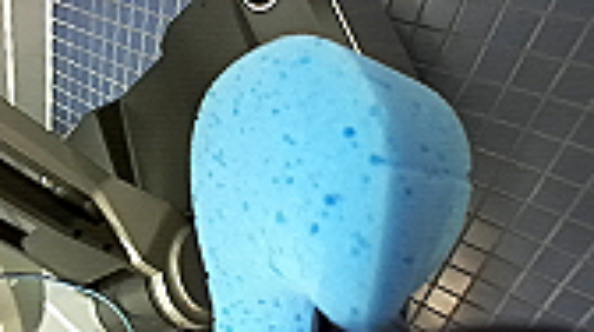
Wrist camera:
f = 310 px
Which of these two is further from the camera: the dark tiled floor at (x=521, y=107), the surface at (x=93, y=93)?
The surface at (x=93, y=93)
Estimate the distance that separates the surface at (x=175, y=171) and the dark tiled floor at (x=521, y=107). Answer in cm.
Approx. 53.6 cm
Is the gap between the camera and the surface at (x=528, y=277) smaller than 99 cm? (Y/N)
Y
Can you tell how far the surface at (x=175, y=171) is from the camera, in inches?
Approx. 18.5 in
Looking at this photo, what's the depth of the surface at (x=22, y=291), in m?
Approx. 0.560 m
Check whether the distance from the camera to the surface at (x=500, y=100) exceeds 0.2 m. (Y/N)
Y
